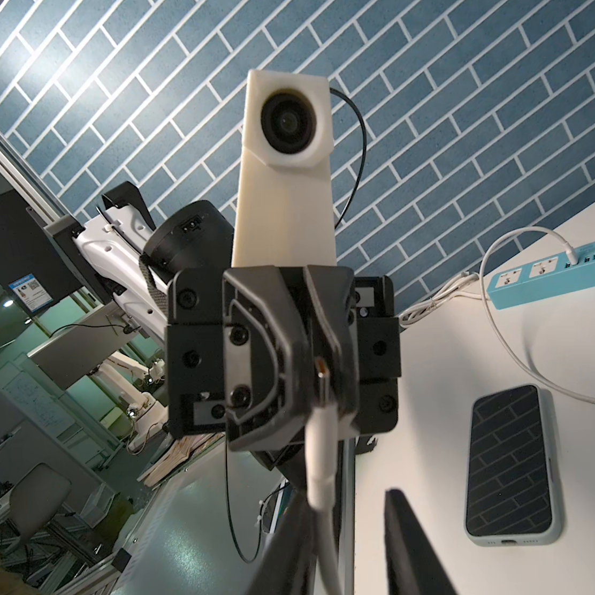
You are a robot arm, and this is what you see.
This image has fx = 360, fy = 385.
| object length the phone | 14.2 centimeters |
| the blue power strip z distance from camera | 46.7 centimeters |
| required jaw opening for the phone | 7.1 centimeters |
| the phone depth value | 28.0 centimeters |
